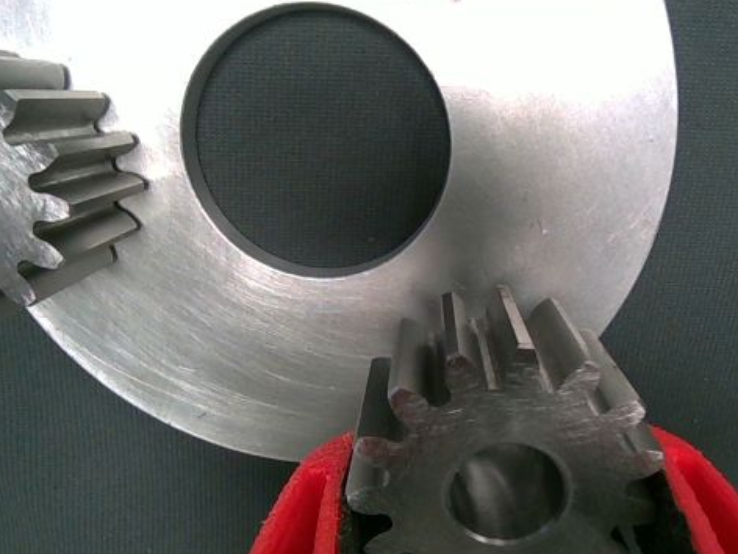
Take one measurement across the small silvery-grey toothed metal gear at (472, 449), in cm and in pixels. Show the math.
Actual size ≈ 3.7 cm
Endpoints: (359, 427), (638, 481)
Size in the image = √((638 − 359)² + (481 − 427)²) = 284 px
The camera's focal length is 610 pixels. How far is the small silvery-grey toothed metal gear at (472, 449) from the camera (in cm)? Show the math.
Distance from the camera = focal length × actual size ÷ size in the image = 610 × 3.7 ÷ 284 = 7.9 cm
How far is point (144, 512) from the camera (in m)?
0.14
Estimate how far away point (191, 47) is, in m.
0.10
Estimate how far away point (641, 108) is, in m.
0.11
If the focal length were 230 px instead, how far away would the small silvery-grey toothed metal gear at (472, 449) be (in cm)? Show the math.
Distance from the camera = focal length × actual size ÷ size in the image = 230 × 3.7 ÷ 284 = 3.0 cm
